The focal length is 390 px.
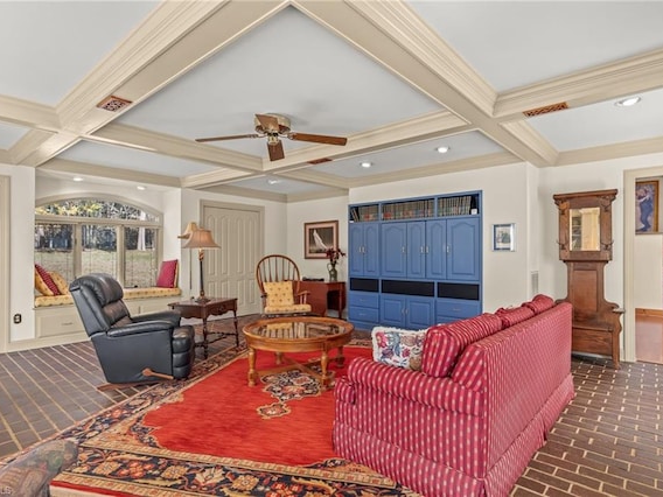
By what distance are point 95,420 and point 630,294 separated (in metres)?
5.67

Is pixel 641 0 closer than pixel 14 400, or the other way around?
pixel 641 0

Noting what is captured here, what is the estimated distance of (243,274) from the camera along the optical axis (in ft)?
25.8

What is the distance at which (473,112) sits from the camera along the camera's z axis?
319 centimetres

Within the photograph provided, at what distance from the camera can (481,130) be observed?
367 centimetres

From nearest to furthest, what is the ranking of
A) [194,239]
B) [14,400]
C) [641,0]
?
[641,0]
[14,400]
[194,239]

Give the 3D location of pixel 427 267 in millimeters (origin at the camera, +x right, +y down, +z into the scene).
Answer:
(1427, 285, 5749)

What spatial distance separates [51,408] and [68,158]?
11.5 ft

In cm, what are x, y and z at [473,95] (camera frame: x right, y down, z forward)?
(108, -117, 295)

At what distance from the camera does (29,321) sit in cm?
518

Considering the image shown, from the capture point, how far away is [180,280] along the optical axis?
6860 millimetres

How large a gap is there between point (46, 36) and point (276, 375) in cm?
328

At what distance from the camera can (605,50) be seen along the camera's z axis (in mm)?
2570

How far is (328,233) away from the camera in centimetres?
781

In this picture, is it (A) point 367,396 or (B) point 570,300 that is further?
(B) point 570,300

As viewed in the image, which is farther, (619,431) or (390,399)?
(619,431)

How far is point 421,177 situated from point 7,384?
5.50 meters

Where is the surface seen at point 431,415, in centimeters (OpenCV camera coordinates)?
(52, 87, 202)

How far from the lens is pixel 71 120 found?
350 cm

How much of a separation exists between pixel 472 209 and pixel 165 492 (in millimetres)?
4730

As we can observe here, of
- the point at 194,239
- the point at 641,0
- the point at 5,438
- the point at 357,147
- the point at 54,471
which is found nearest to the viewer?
the point at 54,471

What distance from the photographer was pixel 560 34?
237 cm

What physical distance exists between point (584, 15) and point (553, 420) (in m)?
2.72
